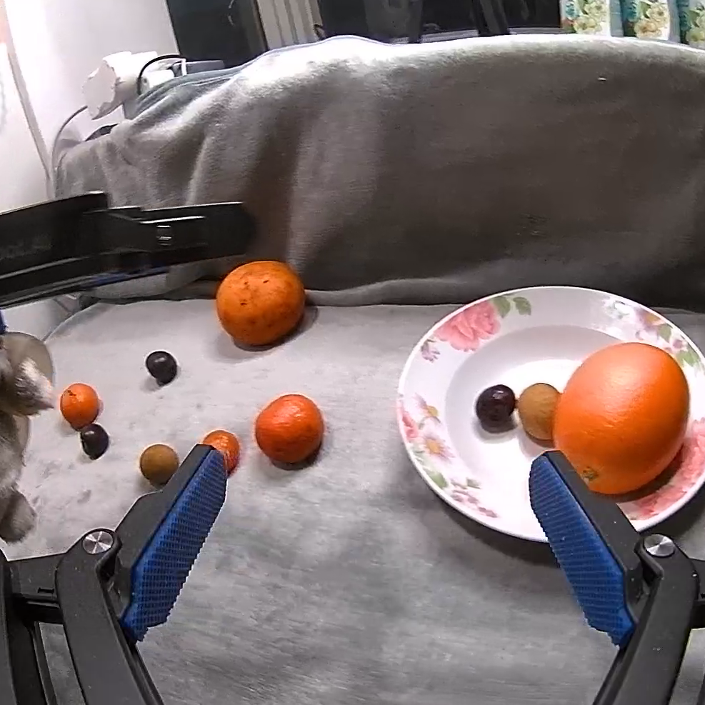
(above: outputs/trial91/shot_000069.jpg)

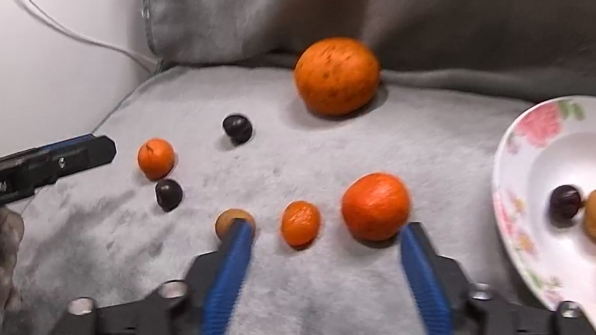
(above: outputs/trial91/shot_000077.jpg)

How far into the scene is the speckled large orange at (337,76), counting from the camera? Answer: 251 mm.
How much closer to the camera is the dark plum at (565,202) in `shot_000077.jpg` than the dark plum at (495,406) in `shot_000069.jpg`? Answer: 80 mm.
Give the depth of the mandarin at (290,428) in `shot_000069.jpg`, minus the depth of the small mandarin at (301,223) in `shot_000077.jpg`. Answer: 44 mm.
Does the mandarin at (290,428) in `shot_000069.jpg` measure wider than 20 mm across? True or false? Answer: True.
